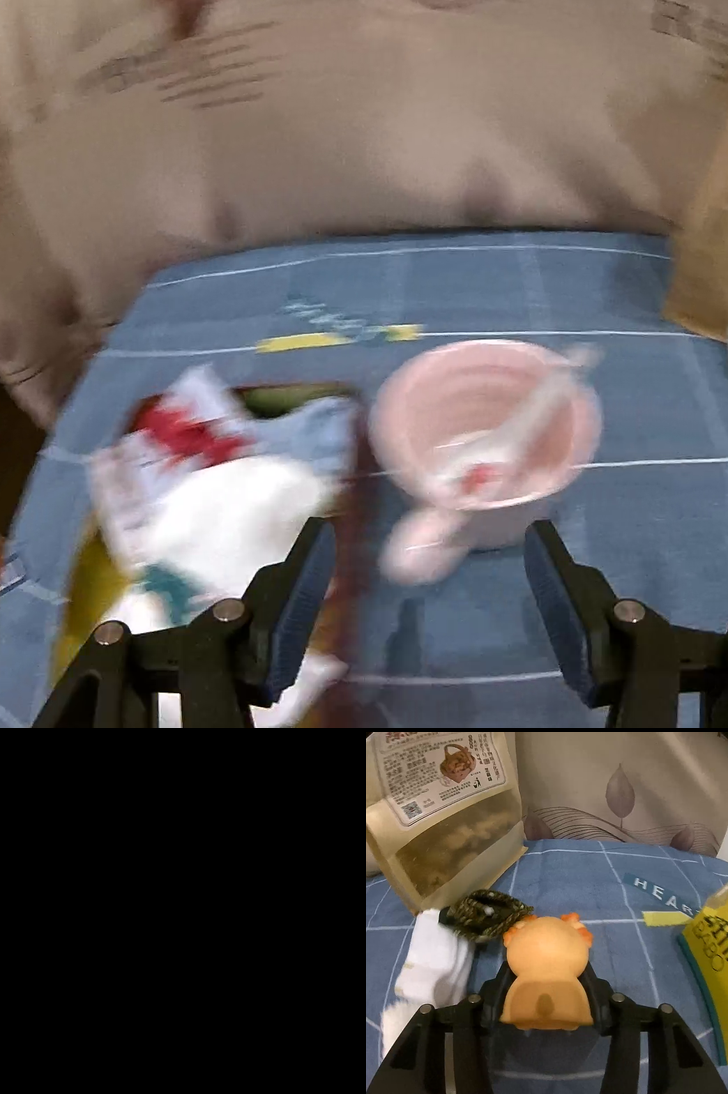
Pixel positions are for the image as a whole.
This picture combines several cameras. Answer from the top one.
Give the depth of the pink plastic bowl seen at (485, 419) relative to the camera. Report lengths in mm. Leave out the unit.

233

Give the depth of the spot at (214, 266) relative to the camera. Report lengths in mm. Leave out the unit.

488

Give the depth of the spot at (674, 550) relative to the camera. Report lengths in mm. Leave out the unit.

179

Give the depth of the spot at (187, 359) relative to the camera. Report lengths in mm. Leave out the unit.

384

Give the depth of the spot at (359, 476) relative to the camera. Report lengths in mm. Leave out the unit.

262

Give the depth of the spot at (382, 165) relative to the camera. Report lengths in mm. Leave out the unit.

390

